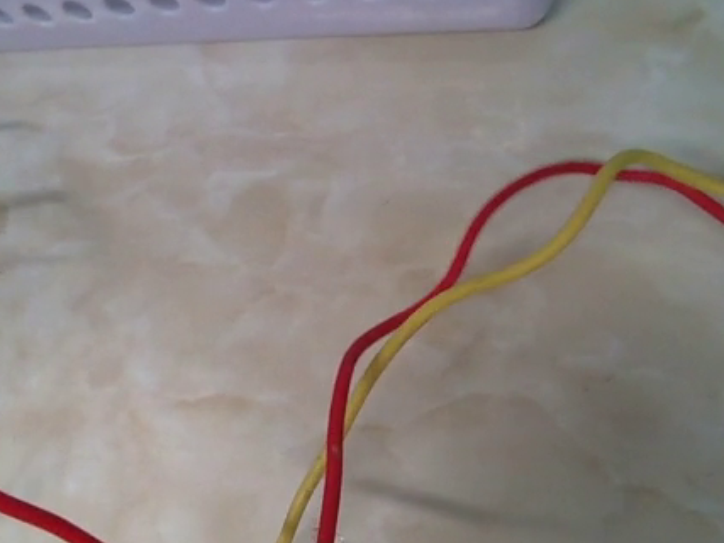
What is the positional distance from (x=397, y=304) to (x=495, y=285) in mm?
24

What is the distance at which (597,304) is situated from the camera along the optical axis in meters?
0.153

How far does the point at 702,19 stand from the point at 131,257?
0.163 m

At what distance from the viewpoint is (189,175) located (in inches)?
7.76

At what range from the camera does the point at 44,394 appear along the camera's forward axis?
0.601 ft

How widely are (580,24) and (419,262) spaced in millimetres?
76

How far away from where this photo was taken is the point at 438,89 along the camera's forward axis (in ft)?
0.607

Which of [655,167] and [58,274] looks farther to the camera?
[58,274]

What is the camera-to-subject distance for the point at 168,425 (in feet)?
0.557

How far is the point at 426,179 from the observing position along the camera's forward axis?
0.578 feet

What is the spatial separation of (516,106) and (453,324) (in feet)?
0.198

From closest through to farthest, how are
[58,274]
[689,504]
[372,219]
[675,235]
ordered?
[689,504] → [675,235] → [372,219] → [58,274]

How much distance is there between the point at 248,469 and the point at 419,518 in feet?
0.144

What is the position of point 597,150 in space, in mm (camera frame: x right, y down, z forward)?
(57, -29, 167)

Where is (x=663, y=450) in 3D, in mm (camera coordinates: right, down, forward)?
(63, 38, 138)

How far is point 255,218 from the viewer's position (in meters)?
0.186

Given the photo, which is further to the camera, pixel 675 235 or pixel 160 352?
pixel 160 352

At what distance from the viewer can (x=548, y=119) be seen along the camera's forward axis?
17.3 cm

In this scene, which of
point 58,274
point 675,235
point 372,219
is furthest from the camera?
point 58,274

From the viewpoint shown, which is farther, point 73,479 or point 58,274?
point 58,274

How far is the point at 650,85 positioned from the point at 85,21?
0.527ft

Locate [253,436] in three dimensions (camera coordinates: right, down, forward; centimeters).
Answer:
(-2.7, 4.1, 16.3)

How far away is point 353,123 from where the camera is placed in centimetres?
18.8
